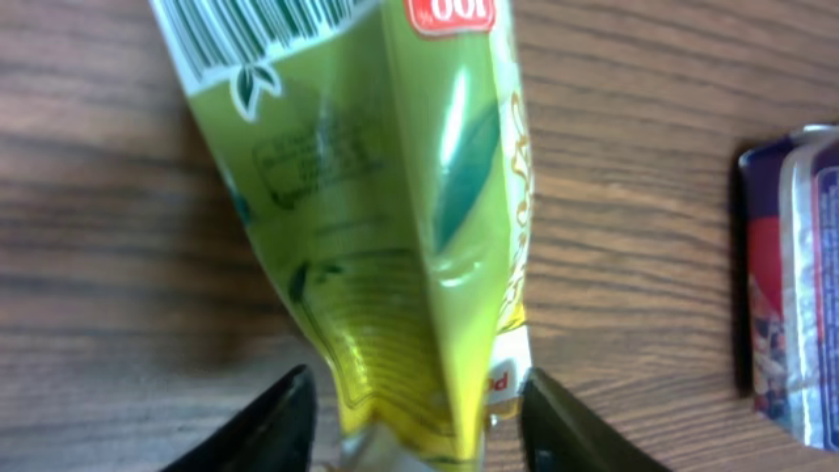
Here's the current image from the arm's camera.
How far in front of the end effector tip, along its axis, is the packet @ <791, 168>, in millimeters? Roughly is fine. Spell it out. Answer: Eighty-two millimetres.
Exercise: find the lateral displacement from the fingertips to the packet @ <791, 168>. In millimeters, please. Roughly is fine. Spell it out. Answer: One hundred thirty-nine millimetres to the right.
